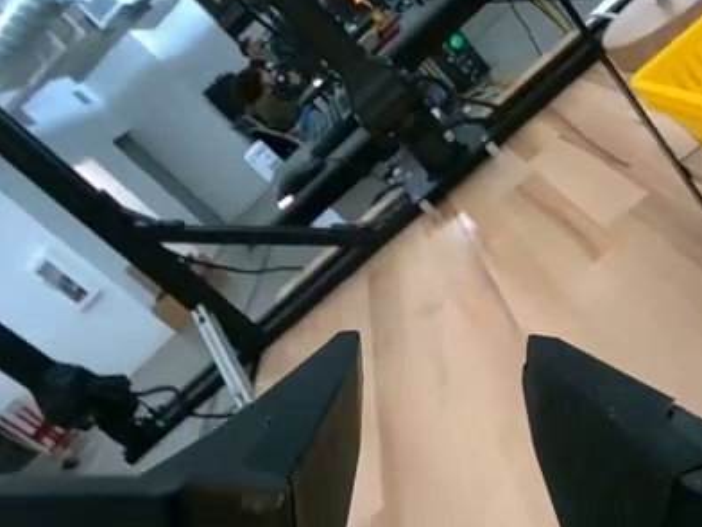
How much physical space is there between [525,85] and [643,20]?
19.4cm

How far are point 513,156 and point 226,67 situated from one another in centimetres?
373.7

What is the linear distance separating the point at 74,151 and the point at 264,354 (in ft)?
11.66

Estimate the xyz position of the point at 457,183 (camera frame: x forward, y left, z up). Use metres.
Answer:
(0.731, -0.137, 0.102)

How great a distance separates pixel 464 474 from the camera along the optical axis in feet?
1.16

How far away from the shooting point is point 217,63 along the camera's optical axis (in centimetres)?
402.4

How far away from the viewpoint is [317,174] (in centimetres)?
113.2

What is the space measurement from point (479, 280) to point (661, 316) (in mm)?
205

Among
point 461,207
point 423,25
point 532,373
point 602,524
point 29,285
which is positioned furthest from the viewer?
point 29,285

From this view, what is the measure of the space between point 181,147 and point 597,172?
395.2 cm

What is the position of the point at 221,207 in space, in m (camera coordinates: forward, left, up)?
(4.251, 0.917, 0.408)

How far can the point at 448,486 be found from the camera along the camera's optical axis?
0.36 m

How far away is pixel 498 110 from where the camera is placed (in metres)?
0.75

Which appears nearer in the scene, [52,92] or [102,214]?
[102,214]

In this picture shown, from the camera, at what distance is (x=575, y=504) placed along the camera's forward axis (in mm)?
82

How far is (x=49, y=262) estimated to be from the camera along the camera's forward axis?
370.1cm

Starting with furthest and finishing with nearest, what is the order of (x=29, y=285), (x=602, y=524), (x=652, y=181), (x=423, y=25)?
(x=29, y=285), (x=423, y=25), (x=652, y=181), (x=602, y=524)

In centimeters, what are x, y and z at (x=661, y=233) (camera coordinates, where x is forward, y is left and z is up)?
(36.4, -20.4, 1.9)

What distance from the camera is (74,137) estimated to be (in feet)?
12.68

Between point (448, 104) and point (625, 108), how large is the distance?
275 millimetres

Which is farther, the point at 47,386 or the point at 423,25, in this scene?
the point at 423,25

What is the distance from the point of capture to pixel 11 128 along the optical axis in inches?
25.47

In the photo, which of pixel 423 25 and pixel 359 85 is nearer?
pixel 359 85
